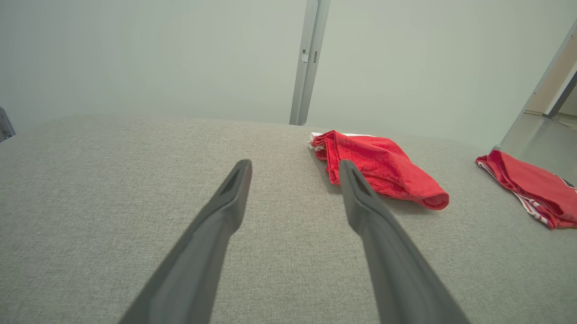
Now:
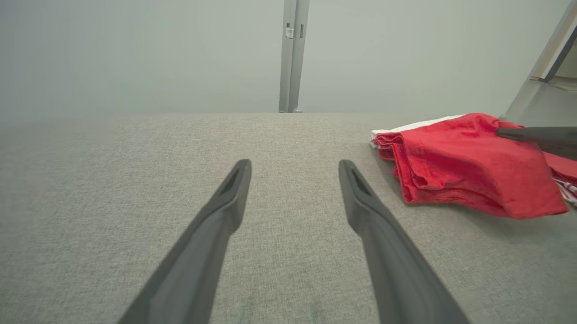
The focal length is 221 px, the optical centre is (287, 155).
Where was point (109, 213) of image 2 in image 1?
[162, 185]
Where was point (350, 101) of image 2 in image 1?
[354, 121]
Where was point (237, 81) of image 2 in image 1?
[255, 96]
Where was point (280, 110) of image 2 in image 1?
[290, 123]
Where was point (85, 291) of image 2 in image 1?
[148, 234]
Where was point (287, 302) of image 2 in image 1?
[293, 254]
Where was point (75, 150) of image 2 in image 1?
[128, 138]
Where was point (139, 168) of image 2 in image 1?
[181, 156]
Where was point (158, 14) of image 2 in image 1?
[194, 33]
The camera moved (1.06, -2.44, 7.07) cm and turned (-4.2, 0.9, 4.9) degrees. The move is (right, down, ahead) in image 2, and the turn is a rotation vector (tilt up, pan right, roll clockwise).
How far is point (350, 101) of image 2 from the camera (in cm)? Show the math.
Same point in image 1: (354, 121)
Lens distortion: small
With the camera's turn undone = (354, 121) rotated by (4.2, -0.9, -4.9) degrees = (347, 99)
Parallax in x = 347 - 350 = -3 px, too small to triangulate
Depth ≈ 79.3 cm
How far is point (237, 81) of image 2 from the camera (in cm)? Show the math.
Same point in image 1: (255, 96)
Lens distortion: small
With the camera's turn undone = (255, 96) rotated by (4.2, -0.9, -4.9) degrees = (245, 81)
Parallax in x = 245 - 237 = 8 px, too small to triangulate
Depth ≈ 67.5 cm
